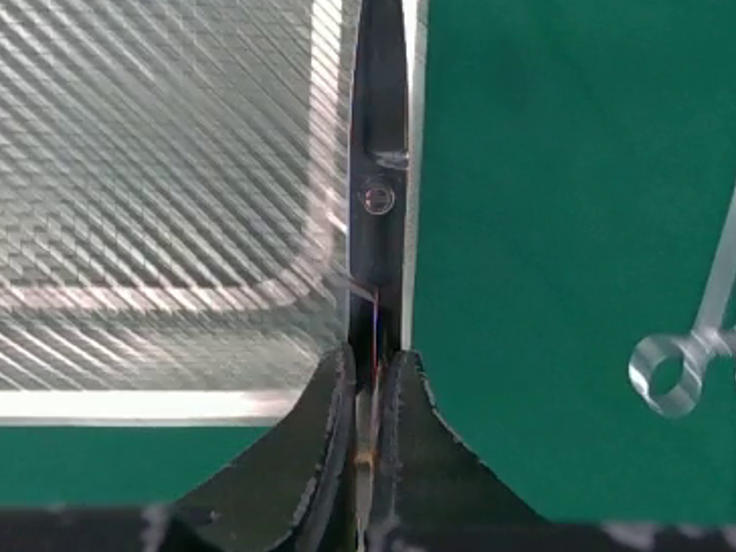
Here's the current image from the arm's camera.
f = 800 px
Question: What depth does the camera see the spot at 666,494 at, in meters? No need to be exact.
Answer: 0.36 metres

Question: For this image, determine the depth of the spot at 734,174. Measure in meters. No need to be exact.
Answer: 0.32 metres

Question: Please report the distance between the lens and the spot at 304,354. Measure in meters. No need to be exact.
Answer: 0.33 metres

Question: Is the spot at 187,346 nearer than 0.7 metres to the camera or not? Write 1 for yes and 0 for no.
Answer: 1

